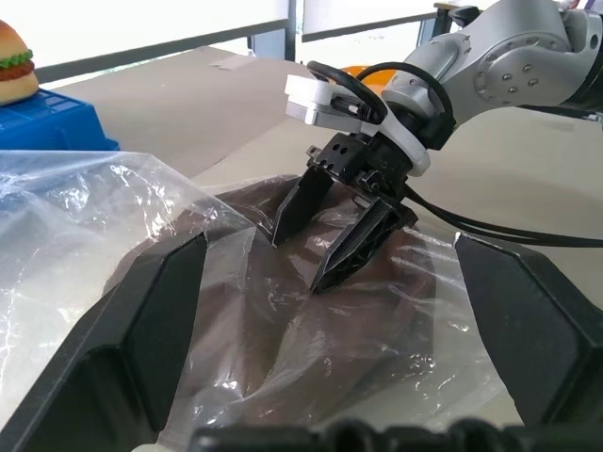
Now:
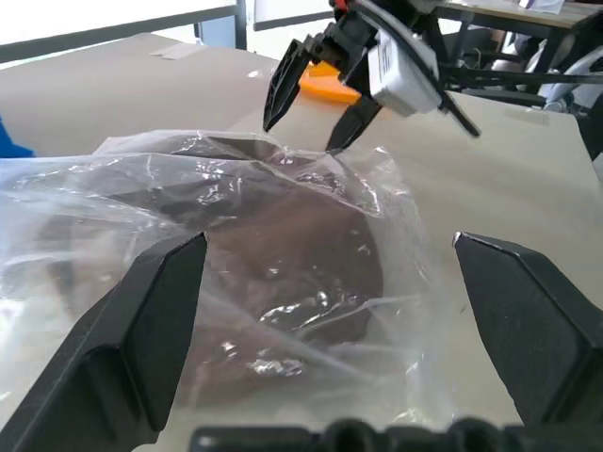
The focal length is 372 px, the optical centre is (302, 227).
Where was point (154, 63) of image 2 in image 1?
[212, 73]
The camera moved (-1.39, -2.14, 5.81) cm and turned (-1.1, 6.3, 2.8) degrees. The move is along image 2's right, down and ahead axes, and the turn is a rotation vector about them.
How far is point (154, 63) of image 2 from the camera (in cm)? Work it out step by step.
Same point in image 1: (212, 73)
Lens distortion: small
Corrected for the turn = (212, 73) rotated by (1.1, -6.3, -2.8) degrees = (158, 65)
Disparity in x = 158 - 154 = 4 px, too small to triangulate
Depth by eye ≈ 59.3 cm
